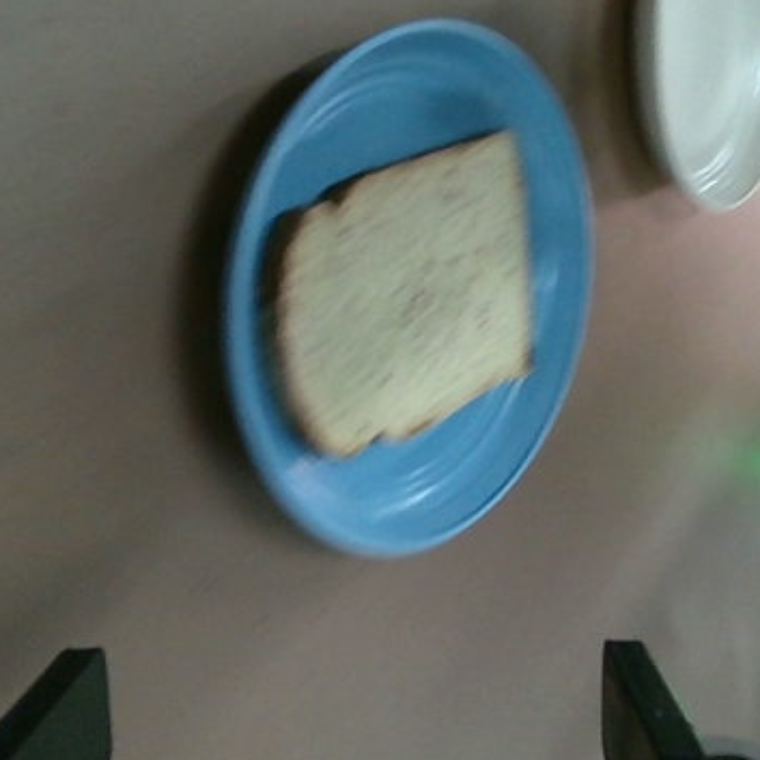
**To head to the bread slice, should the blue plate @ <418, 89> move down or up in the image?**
down

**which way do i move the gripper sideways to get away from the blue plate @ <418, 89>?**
left

